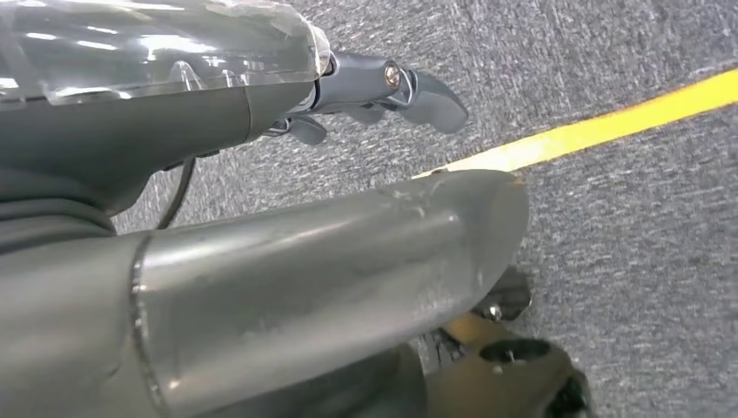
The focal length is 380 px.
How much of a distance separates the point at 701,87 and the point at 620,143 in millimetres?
128

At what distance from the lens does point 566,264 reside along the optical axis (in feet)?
2.004

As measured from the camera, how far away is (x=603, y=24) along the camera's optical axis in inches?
23.15

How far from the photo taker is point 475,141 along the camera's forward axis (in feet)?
2.141

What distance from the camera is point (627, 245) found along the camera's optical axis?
0.583 m

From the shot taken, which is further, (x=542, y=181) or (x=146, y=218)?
(x=146, y=218)

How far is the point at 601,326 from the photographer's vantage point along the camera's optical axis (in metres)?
0.596

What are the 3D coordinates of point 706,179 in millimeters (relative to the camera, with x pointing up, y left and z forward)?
(47, -498, 550)

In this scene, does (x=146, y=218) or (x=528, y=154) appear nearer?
(x=528, y=154)

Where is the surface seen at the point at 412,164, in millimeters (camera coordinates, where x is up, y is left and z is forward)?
(87, -79, 689)

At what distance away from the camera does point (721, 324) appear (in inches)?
21.60

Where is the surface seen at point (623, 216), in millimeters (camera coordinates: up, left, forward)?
(-7, -398, 584)

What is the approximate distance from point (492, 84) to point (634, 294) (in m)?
0.407

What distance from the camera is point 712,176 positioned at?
0.548m

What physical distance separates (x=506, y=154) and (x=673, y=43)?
0.283 m

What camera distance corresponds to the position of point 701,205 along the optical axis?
55.2 cm

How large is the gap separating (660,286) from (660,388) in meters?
0.159

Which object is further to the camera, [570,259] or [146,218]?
[146,218]

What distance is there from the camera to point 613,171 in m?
0.587

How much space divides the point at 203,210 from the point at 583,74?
78.2 centimetres

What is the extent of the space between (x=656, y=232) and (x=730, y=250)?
9.3cm
